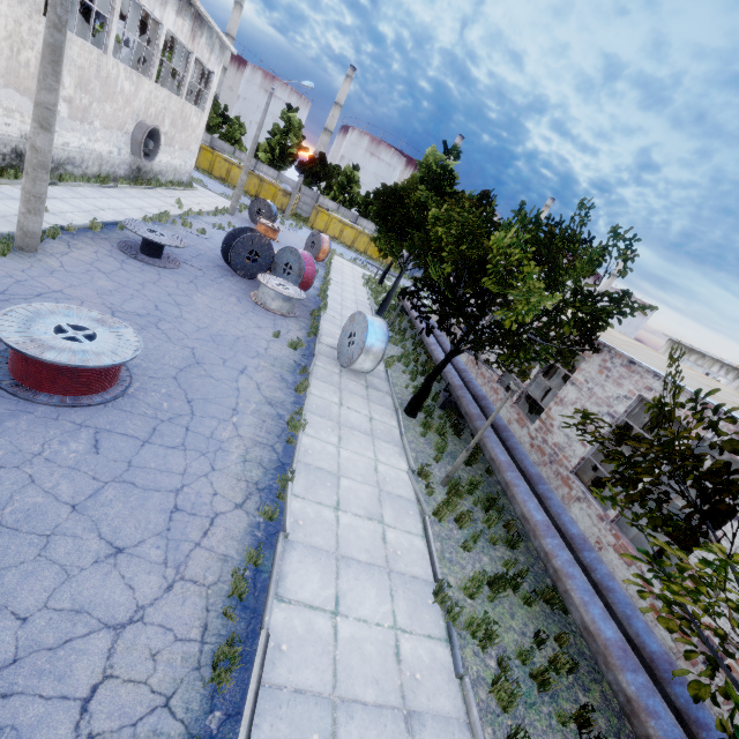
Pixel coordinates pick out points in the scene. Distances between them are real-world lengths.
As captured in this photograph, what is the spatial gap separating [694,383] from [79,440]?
49.1 ft

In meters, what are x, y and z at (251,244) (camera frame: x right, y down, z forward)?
(-5.08, -5.38, 15.86)

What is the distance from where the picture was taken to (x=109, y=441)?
20.0 feet

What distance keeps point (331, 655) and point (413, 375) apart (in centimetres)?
1135

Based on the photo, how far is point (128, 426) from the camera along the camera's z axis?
6555 millimetres

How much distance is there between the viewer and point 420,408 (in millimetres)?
13008

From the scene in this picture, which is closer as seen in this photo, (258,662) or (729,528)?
(258,662)

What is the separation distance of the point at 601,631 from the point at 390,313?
61.8ft

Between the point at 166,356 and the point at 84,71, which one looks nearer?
the point at 166,356

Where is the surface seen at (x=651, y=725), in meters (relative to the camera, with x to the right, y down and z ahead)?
(3.80, 4.80, 4.98)

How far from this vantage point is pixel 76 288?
9.54 meters

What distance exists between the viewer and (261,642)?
453cm

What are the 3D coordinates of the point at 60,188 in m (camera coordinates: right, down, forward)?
(-12.75, -7.46, 15.26)

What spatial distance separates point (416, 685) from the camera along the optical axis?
5.11 metres

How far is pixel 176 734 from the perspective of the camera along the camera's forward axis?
3.63m

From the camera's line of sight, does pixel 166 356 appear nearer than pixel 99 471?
No

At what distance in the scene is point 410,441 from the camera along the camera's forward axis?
11.0 metres

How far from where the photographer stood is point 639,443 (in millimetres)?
3410

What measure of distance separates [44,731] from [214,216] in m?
26.4

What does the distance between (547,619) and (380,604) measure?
12.8ft

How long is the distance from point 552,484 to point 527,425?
272 centimetres

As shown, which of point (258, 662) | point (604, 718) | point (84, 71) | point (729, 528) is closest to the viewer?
point (258, 662)

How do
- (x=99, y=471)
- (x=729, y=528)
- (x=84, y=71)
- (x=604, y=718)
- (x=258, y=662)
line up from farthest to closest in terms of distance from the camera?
(x=84, y=71) > (x=729, y=528) > (x=604, y=718) > (x=99, y=471) > (x=258, y=662)
